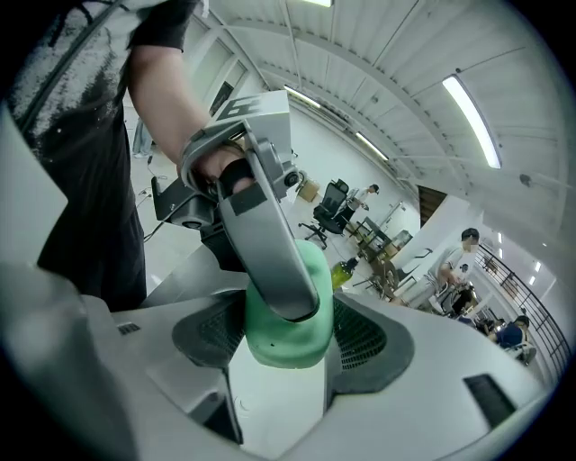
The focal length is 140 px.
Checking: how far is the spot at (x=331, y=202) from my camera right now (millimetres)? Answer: 2508 millimetres or so.
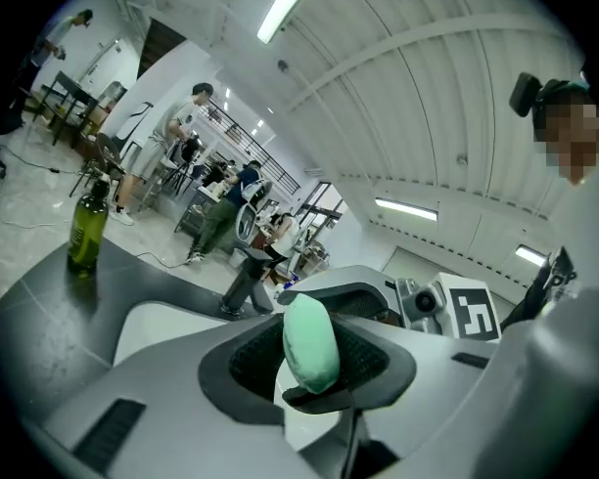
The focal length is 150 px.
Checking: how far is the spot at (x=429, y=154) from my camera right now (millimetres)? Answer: 1348 millimetres or so.
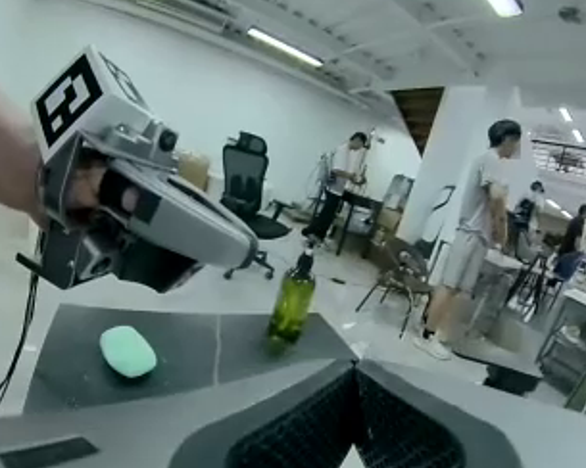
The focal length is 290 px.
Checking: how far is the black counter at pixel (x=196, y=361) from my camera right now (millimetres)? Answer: 397 millimetres or so.
